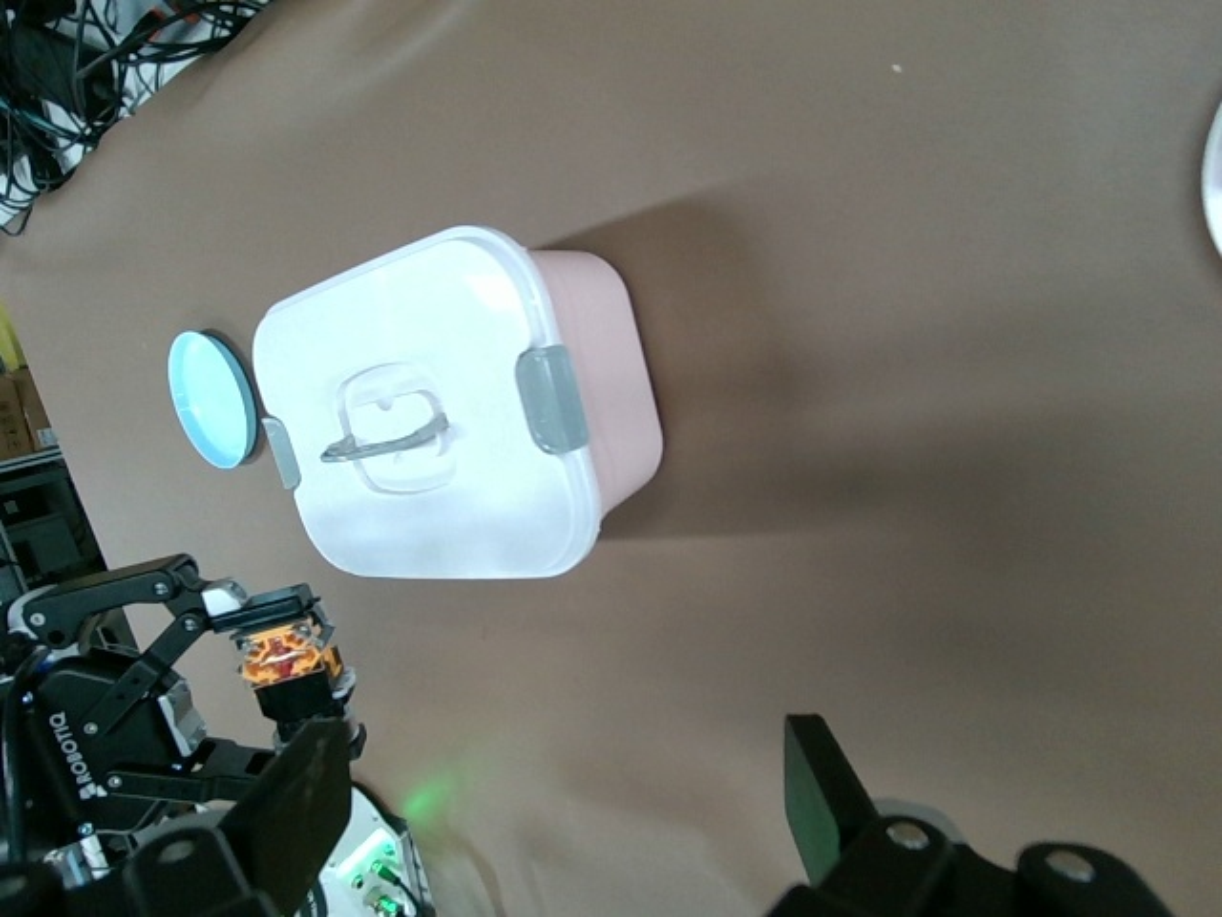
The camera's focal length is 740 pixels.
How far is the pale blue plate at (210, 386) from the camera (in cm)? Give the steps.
True size ≈ 17.9 cm
Edge pixels: (187, 333), (238, 462)
Size in the image = √((238 - 187)² + (462 - 333)²) = 139 px
Depth = focal length · true size / size in the image = 740 · 17.9 / 139 = 95.3 cm
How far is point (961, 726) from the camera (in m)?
0.524
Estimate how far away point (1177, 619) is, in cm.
43.0
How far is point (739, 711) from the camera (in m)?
0.633
